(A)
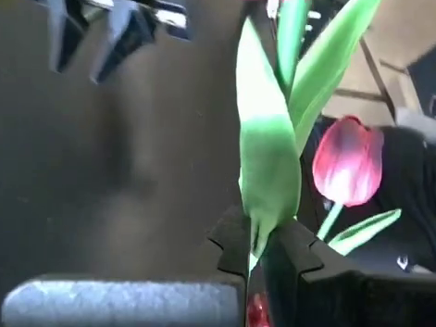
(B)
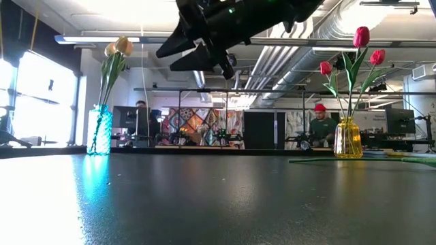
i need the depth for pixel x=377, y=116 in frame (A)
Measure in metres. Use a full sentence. From the lens, pixel x=377, y=116 in frame (A) is about 2.045 m away.
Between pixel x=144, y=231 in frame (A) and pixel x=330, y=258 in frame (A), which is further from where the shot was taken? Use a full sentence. Seen from the camera, of pixel x=330, y=258 in frame (A) and pixel x=144, y=231 in frame (A) the further one is pixel x=144, y=231 in frame (A).
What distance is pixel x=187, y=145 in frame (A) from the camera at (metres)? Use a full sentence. From where the picture was taken, pixel x=187, y=145 in frame (A) is about 0.492 m away.
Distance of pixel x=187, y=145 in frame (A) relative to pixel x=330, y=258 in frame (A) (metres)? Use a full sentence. The distance from pixel x=330, y=258 in frame (A) to pixel x=187, y=145 in frame (A) is 0.438 m.
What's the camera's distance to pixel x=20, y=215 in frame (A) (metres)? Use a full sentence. Measured from the camera, pixel x=20, y=215 in frame (A) is 0.375 m away.
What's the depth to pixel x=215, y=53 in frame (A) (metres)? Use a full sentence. Measured from the camera, pixel x=215, y=53 in frame (A) is 0.610 m away.
